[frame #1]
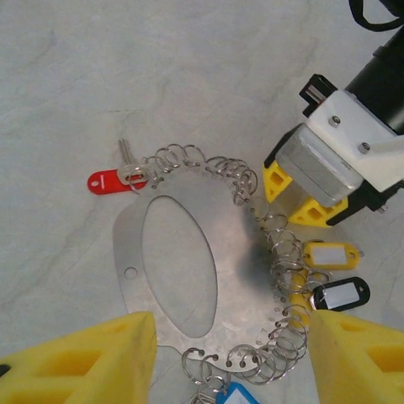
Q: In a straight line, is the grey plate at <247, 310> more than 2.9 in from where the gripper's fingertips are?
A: Yes.
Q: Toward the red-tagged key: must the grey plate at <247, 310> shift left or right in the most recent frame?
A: left
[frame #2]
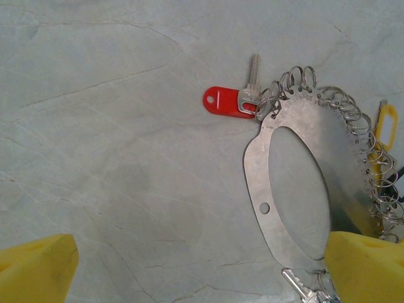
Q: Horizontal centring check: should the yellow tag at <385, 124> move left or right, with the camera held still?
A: left
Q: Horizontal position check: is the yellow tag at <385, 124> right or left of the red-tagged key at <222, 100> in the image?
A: right
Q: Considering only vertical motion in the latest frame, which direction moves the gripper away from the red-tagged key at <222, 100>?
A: down
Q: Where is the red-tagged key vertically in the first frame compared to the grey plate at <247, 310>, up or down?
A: up
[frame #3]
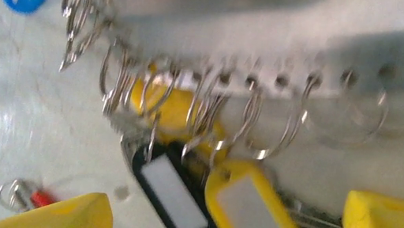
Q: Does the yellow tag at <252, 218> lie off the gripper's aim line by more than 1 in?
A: No.
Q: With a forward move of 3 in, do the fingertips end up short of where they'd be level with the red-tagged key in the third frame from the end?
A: Yes.
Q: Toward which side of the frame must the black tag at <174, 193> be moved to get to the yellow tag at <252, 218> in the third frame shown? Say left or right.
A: right
